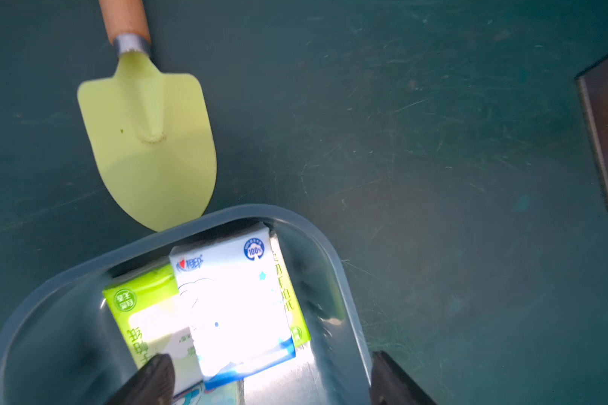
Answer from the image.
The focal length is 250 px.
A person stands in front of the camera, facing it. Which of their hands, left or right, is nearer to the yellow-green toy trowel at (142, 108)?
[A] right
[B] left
[A]
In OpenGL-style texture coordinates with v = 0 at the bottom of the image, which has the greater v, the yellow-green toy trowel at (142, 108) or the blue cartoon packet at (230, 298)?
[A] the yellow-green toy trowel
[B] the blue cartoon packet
[A]
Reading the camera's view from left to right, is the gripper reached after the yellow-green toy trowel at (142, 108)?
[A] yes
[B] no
[A]
